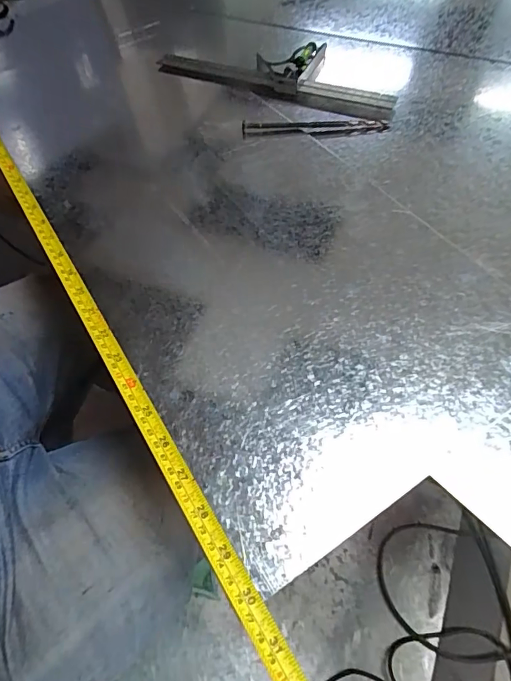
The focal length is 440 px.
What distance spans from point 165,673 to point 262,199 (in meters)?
0.81

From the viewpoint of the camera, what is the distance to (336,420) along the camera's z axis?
0.30 metres

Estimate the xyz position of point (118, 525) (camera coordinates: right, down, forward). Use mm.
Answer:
(-124, 165, 404)

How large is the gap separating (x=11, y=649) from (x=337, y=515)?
0.921 ft

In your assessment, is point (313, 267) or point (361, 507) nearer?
point (361, 507)

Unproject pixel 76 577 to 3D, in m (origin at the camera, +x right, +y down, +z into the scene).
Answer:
(-0.151, 0.198, 0.379)

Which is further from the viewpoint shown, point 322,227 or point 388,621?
point 388,621

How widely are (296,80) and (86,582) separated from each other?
22.12 inches

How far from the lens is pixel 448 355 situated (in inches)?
12.47

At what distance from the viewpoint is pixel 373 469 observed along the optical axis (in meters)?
0.28

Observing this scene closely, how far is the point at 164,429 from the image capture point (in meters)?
0.30

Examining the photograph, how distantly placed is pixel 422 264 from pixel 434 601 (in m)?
0.73

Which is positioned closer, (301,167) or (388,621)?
(301,167)

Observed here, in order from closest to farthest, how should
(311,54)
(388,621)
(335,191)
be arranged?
1. (335,191)
2. (311,54)
3. (388,621)

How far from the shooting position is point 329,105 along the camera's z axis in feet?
1.62

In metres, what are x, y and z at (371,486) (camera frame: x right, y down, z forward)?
(0.070, 0.087, 0.275)

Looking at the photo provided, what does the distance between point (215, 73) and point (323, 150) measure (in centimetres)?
20.8

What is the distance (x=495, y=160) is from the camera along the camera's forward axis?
41.9 centimetres

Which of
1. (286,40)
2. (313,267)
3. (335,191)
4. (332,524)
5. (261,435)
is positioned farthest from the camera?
(286,40)

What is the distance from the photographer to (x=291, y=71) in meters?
0.52

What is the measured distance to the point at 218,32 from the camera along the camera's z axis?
2.269 ft

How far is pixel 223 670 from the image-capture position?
0.79 meters

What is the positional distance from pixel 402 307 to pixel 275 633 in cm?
22.6
